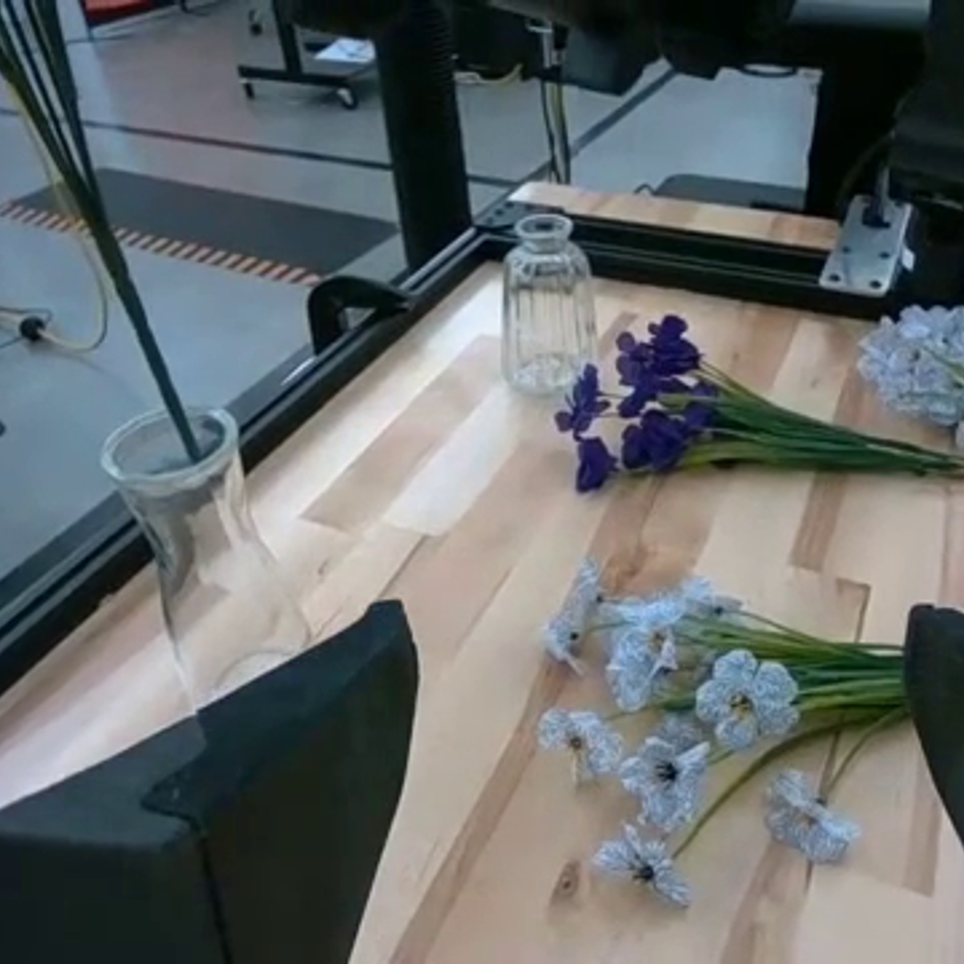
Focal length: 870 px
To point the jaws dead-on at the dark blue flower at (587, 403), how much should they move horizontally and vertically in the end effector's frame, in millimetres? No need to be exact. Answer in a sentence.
The in-plane displacement from the gripper axis to the dark blue flower at (587, 403) amounts to 11 mm left and 71 mm down.
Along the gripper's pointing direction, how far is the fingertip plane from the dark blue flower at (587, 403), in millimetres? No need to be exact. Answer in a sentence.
Along the gripper's pointing direction, the dark blue flower at (587, 403) lies ahead of the fingertips by 403 mm.
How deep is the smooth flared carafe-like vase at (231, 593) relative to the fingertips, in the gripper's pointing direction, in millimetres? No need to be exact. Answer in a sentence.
Depth-wise, along the approach, the smooth flared carafe-like vase at (231, 593) lies in front of the fingers by 206 mm.
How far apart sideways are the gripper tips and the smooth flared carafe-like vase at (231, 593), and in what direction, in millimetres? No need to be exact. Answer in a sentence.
The lateral shift required before the jaws line up with the smooth flared carafe-like vase at (231, 593) is 149 mm left.
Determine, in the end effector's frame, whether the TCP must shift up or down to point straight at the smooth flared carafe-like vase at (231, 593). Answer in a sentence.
To aim directly at the smooth flared carafe-like vase at (231, 593), the end effector must shift, in its own frame, down.
